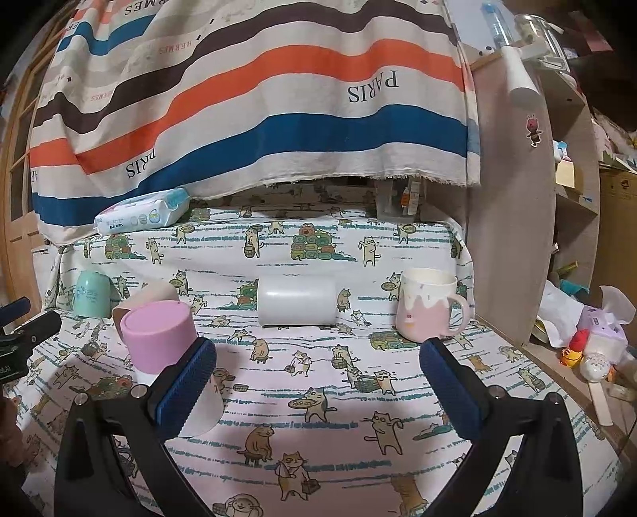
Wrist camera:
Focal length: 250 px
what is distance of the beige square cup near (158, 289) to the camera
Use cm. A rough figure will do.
~31 cm.
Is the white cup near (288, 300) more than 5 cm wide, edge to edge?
Yes.
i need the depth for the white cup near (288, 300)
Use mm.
~334 mm.
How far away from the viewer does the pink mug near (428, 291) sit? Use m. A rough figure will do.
~0.29 m.
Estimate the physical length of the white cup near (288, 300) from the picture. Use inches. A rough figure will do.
~4 in.
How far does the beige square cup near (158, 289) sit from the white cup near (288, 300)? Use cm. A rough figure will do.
~20 cm.
